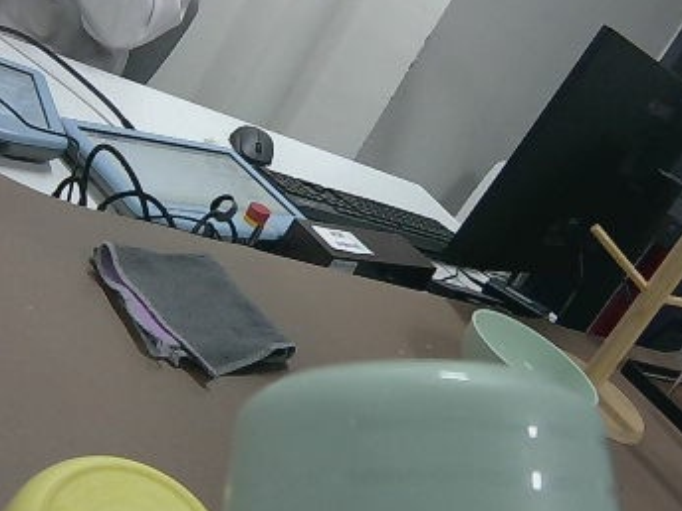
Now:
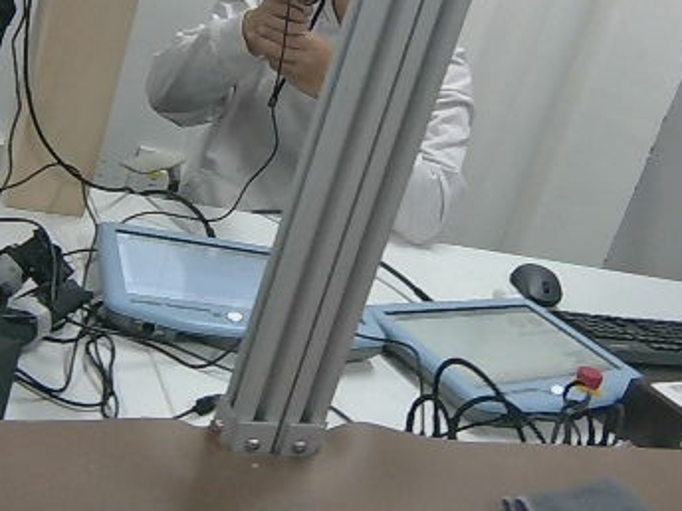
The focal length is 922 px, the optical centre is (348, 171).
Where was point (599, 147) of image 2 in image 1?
[367, 55]
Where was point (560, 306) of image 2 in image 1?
[269, 166]
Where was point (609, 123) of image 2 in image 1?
[380, 34]
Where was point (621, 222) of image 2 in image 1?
[373, 128]
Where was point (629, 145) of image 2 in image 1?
[393, 57]
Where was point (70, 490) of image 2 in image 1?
out of view
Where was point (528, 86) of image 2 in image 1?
out of view
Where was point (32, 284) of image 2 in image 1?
out of view
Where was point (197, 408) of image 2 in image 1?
out of view
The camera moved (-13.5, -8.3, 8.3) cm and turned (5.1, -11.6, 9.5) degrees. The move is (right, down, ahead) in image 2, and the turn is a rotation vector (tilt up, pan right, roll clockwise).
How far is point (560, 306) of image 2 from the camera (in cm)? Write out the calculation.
In image 1: (269, 166)
Lens distortion: small
Corrected for the turn = (269, 166) rotated by (-5.1, 11.6, -9.5) degrees = (463, 246)
Disparity in x = 463 - 560 = -97 px
Pixels from centre = 463 - 348 = 115 px
Depth = (focal length * move right - pixels from centre * move ahead) / disparity = (922 * (-13.5) - 115 * 8.3) / (-97) = (-12447 - 954.5) / (-97) = -13401.5 / (-97) = 138.2 cm
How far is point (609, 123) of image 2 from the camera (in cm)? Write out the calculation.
In image 1: (380, 34)
Lens distortion: small
Corrected for the turn = (380, 34) rotated by (-5.1, 11.6, -9.5) degrees = (552, 95)
Disparity in x = 552 - 609 = -57 px
Pixels from centre = 552 - 348 = 204 px
Depth = (focal length * move right - pixels from centre * move ahead) / disparity = (922 * (-13.5) - 204 * 8.3) / (-57) = (-12447 - 1693.2) / (-57) = -14140.2 / (-57) = 248.1 cm
